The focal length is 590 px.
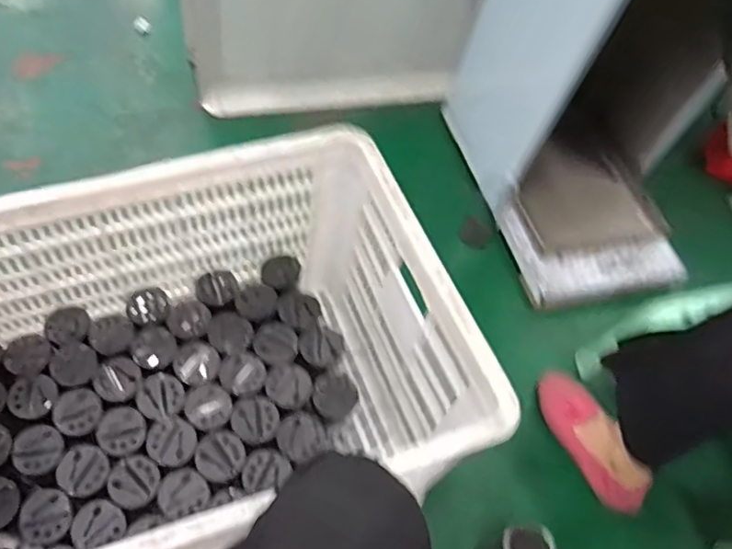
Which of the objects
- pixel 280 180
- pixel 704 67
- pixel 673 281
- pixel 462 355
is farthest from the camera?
pixel 673 281

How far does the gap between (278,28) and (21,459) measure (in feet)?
2.85

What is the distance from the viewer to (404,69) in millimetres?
1213

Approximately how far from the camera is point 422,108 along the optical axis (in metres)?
1.28

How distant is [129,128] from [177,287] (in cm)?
50.0

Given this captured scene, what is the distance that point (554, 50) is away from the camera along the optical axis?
3.031 ft

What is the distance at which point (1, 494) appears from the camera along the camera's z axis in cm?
62.0

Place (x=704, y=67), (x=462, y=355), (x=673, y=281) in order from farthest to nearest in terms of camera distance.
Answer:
(x=673, y=281) > (x=704, y=67) > (x=462, y=355)

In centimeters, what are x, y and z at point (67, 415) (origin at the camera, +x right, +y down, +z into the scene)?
(-37.7, 17.7, 68.9)

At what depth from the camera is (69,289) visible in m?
0.76

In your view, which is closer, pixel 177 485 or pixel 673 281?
pixel 177 485

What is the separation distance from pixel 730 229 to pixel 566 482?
0.70 meters

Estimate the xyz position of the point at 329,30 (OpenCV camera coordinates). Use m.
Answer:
(-0.077, -0.460, 1.154)

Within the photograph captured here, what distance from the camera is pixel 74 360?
0.73m

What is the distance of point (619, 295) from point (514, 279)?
194 mm

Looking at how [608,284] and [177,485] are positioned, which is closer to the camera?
[177,485]

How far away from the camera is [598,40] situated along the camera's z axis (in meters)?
0.86

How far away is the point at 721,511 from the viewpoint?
0.89 meters

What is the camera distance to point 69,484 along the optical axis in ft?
2.11

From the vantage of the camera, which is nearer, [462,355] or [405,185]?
[462,355]

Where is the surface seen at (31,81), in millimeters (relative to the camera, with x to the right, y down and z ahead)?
(-691, -397, 1164)

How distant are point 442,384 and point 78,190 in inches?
18.81

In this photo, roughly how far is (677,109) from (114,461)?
1.04 meters
